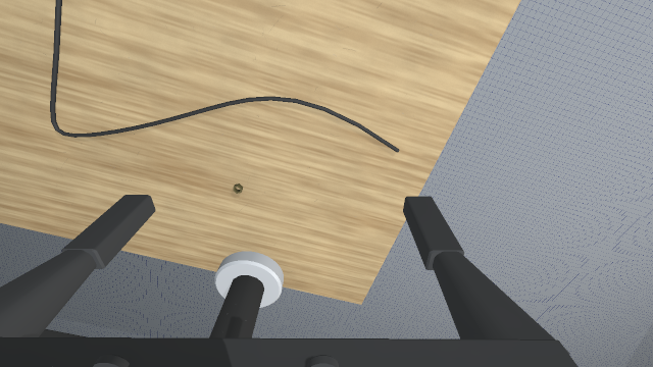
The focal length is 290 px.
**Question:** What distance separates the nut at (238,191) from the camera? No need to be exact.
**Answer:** It's 33 cm away.

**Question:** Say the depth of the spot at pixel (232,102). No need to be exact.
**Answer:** Roughly 28 cm from the viewpoint.

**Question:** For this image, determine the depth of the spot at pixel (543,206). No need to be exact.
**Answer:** Approximately 103 cm.

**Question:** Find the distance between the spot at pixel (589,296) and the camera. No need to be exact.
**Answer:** It's roughly 124 cm from the lens.

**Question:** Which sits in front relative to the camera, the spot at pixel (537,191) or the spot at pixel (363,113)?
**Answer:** the spot at pixel (363,113)

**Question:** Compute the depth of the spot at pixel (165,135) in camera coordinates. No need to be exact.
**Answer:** 30 cm or so.

